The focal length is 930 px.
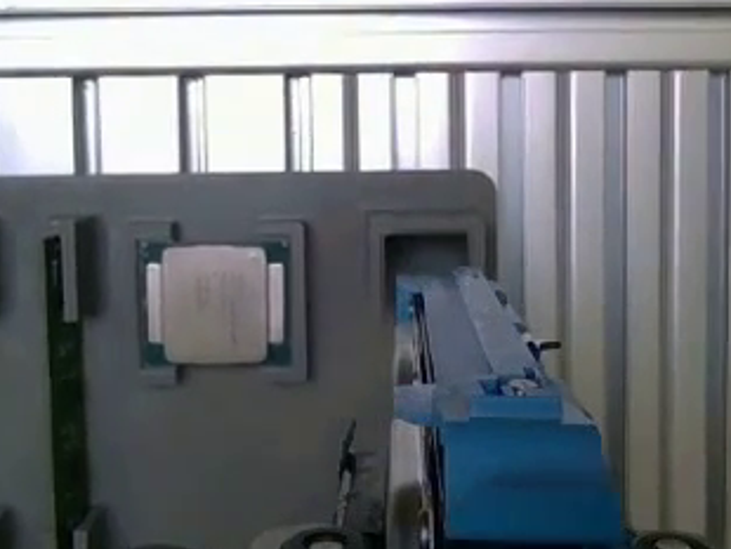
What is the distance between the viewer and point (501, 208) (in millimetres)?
350

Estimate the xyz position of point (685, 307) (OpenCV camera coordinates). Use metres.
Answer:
(0.123, 0.013, 0.354)

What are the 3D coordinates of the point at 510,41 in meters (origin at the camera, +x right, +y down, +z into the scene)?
(0.055, -0.088, 0.340)

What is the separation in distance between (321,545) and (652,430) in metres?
0.28

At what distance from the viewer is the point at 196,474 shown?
356mm

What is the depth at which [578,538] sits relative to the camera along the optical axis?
10.2 centimetres

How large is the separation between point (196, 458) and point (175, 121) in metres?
0.13

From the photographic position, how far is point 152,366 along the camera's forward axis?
0.34m

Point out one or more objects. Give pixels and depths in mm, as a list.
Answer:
- fixture (20, 451): 355 mm

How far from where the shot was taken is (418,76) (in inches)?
13.47

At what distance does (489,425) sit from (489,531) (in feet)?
0.04

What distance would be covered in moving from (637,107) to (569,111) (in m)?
0.03

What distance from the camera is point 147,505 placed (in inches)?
14.07

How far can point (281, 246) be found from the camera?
33.3 cm

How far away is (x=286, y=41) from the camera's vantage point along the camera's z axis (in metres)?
0.34
